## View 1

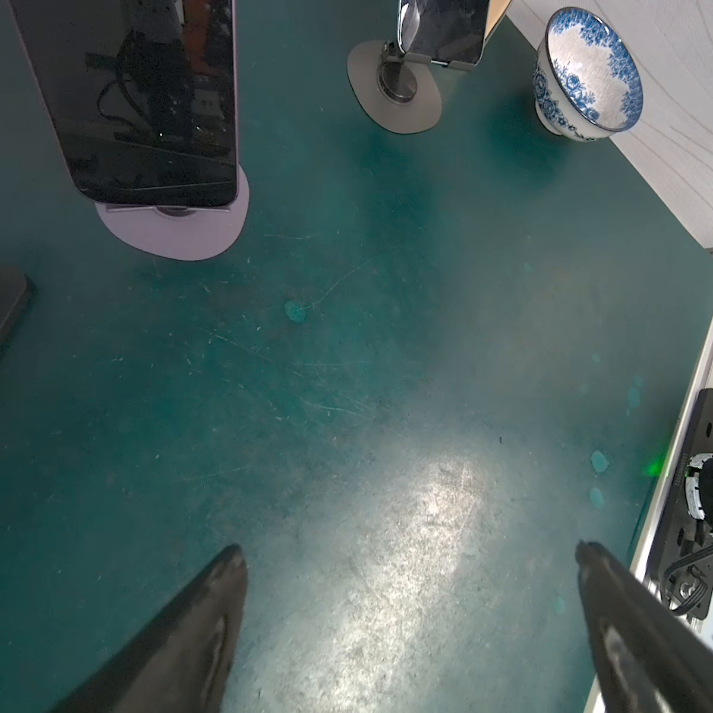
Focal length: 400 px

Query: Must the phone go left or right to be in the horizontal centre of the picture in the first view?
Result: Right
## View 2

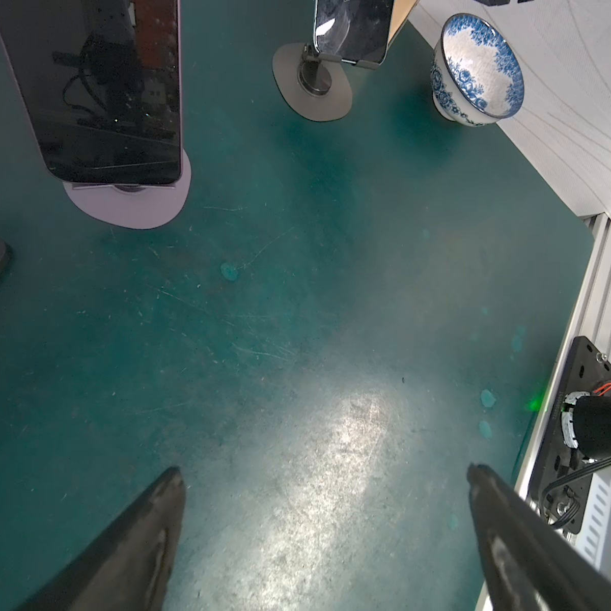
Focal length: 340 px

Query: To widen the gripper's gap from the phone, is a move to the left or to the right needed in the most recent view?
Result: Right
